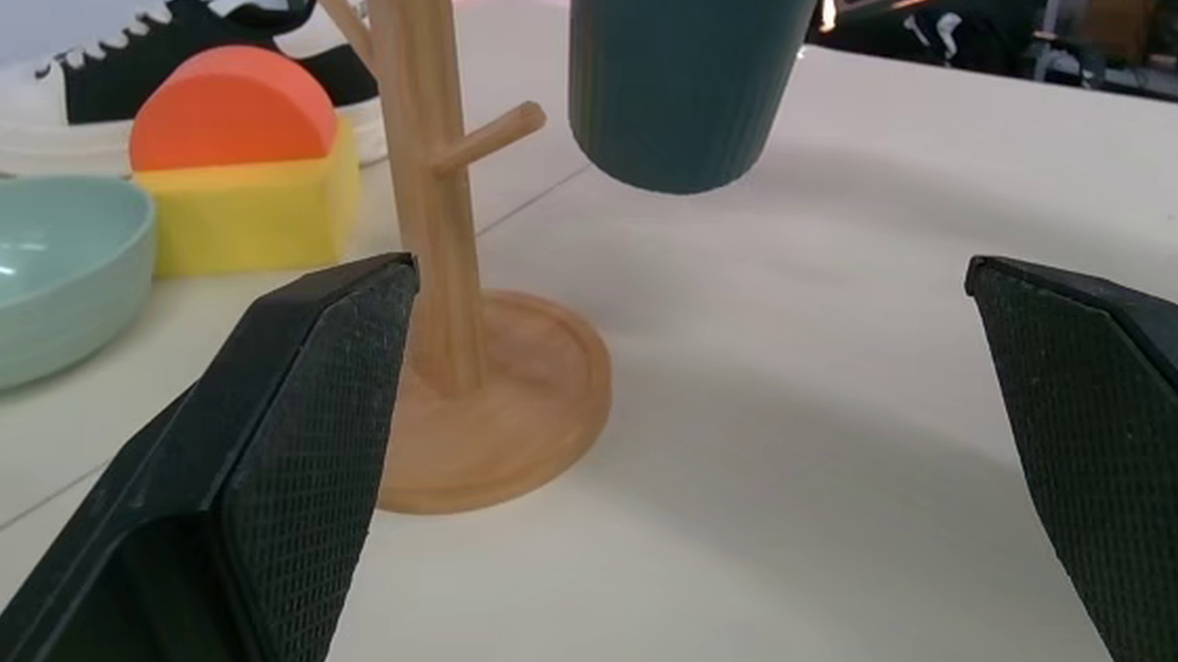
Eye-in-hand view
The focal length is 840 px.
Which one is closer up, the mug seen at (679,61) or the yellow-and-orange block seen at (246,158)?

The mug

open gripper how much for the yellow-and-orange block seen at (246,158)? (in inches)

Approx. 4.4 inches

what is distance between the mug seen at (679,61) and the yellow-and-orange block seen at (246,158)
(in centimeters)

Approx. 27.9 centimeters

